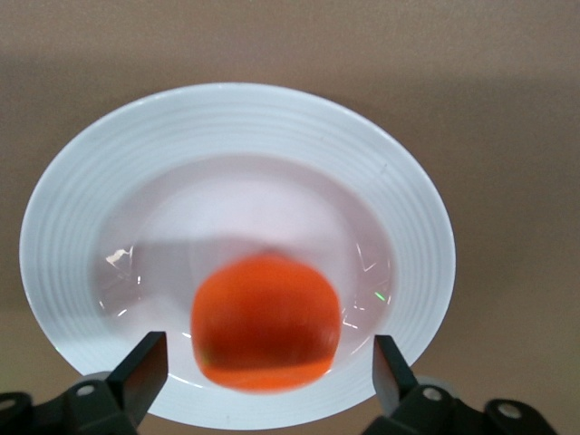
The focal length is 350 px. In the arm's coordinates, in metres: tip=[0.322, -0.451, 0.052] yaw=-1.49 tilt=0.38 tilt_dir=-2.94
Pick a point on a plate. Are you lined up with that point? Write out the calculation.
Plate: pixel (236, 118)
Spot straight below the gripper: (270, 352)
Gap right in the image ≈ -0.010 m
Gap up in the image ≈ 0.103 m
Image right, in the arm's axes = (cos(yaw), sin(yaw)) = (cos(-1.49), sin(-1.49)) = (0.081, -0.997)
Image up, in the arm's axes = (-sin(yaw), cos(yaw)) = (0.997, 0.081)
Move = gap right × image right + gap up × image up = -0.010 × (0.081, -0.997) + 0.103 × (0.997, 0.081) = (0.102, 0.018) m
Target = tip + move = (0.322, -0.451) + (0.102, 0.018) = (0.424, -0.433) m
Distance to move = √(0.102² + 0.018²) = 0.104 m
Lined up (within 0.02 m)? 0.104 ≥ 0.02, so no
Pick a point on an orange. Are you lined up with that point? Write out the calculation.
Orange: pixel (266, 322)
Spot straight below the gripper: (270, 352)
Gap right in the image ≈ -0.002 m
Gap up in the image ≈ 0.012 m
Image right, in the arm's axes = (cos(yaw), sin(yaw)) = (cos(-1.49), sin(-1.49)) = (0.081, -0.997)
Image up, in the arm's axes = (-sin(yaw), cos(yaw)) = (0.997, 0.081)
Move = gap right × image right + gap up × image up = -0.002 × (0.081, -0.997) + 0.012 × (0.997, 0.081) = (0.012, 0.003) m
Target = tip + move = (0.322, -0.451) + (0.012, 0.003) = (0.334, -0.448) m
Distance to move = √(0.012² + 0.003²) = 0.012 m
Lined up (within 0.02 m)? 0.012 < 0.02, so yes
